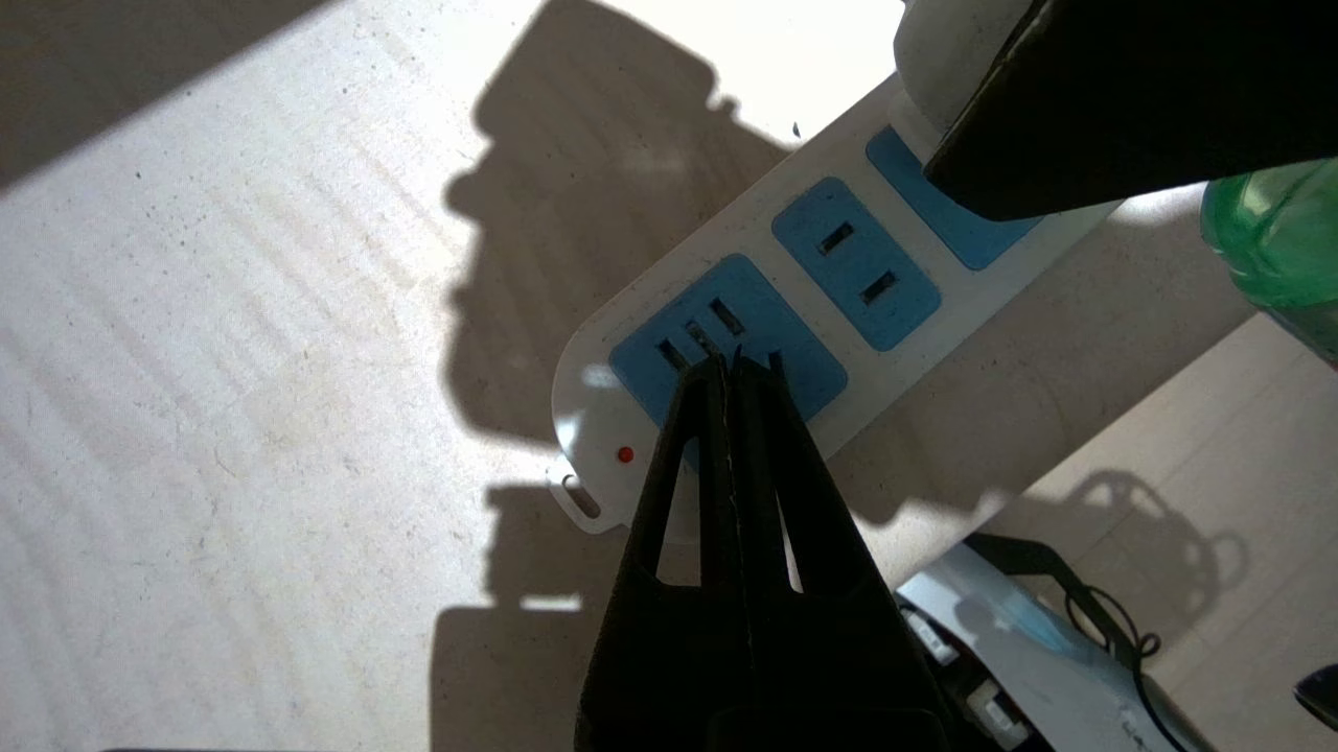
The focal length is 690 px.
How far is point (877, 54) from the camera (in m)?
0.174
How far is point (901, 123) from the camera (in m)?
0.142
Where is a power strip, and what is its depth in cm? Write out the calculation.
Location: (794, 271)
Edge pixels: (723, 210), (884, 409)
Size in the image = √((884 − 723)² + (409 − 210)²) = 256 px
Actual size ≈ 5.3 cm
Distance = focal length × actual size ÷ size in the image = 690 × 5.3 ÷ 256 = 14.3 cm
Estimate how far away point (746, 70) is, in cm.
17.6
